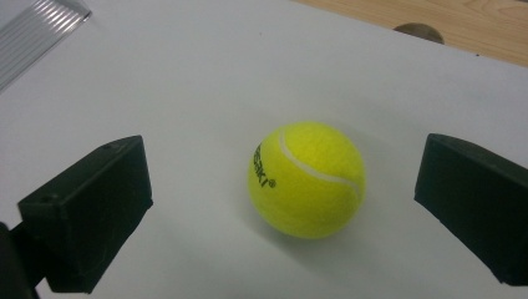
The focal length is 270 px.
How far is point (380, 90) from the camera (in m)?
0.21
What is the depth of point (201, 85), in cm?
24.6
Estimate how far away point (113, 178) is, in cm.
6.8
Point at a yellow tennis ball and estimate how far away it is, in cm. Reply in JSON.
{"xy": [306, 172], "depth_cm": 12.7}
